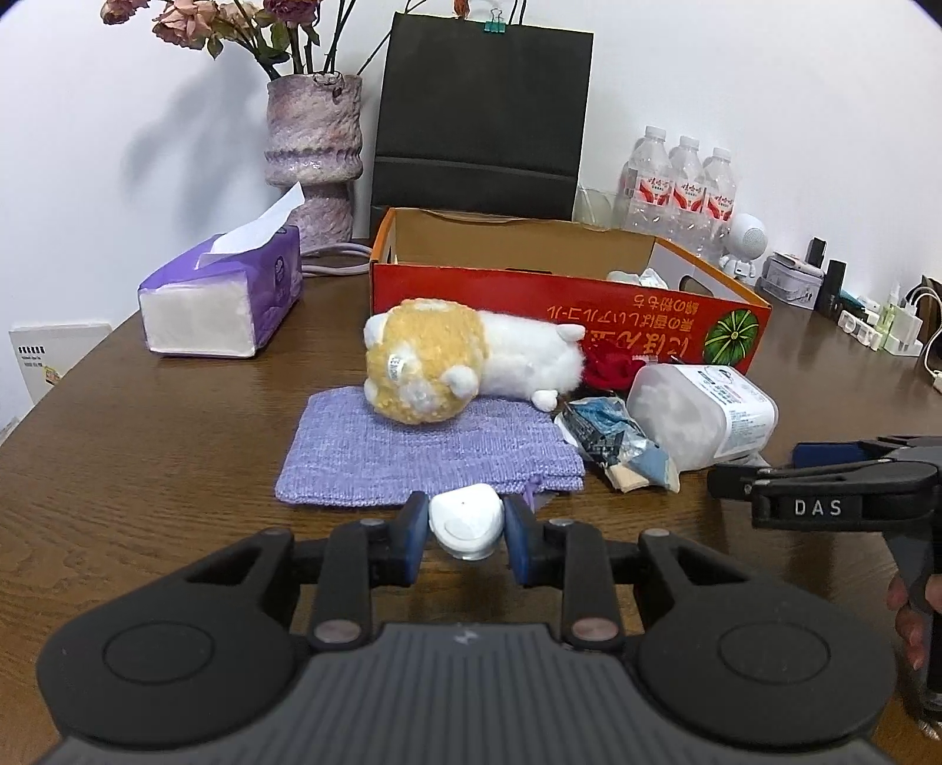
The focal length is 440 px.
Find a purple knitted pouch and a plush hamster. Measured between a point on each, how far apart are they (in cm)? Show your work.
Purple knitted pouch: at (348, 458), depth: about 19.5 cm
Plush hamster: at (433, 354), depth: about 18.7 cm
Offset in the image plane: about 6.1 cm
Depth offset = 19.5 - 18.7 = 0.8 cm
Total distance = sqrt(offset in the image plane^2 + depth offset^2) = sqrt(6.1^2 + 0.8^2) = 6.2 cm
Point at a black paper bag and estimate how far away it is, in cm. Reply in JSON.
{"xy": [482, 115], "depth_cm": 45.1}
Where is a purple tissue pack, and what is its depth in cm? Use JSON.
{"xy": [207, 303], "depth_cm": 26.1}
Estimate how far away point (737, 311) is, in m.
0.298
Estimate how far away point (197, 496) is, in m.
0.181
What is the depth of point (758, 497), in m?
0.155
